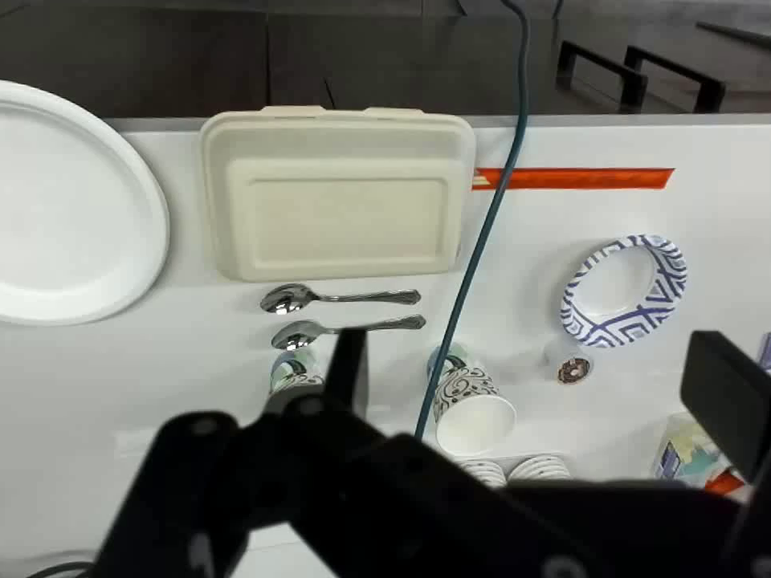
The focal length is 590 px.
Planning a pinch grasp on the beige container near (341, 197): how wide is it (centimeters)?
My estimate is 14.2 cm.
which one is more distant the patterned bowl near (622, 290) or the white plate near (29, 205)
The patterned bowl is more distant.
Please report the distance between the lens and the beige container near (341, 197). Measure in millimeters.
Looks like 474 mm.
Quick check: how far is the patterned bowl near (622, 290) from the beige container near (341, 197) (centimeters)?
That's roughly 37.3 cm.
